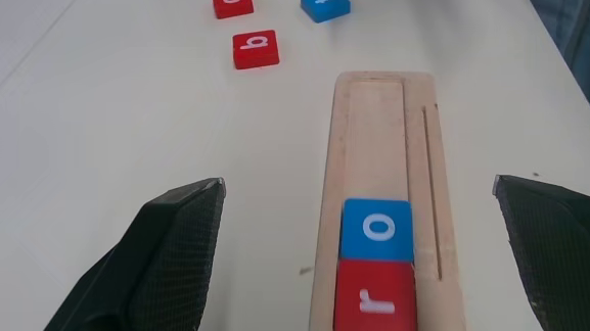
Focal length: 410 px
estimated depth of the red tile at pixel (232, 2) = 0.293 m
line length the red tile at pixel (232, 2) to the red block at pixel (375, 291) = 0.233 m
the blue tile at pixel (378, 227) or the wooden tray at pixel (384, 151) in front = the blue tile
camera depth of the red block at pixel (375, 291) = 0.152 m
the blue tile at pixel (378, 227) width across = 0.029 m
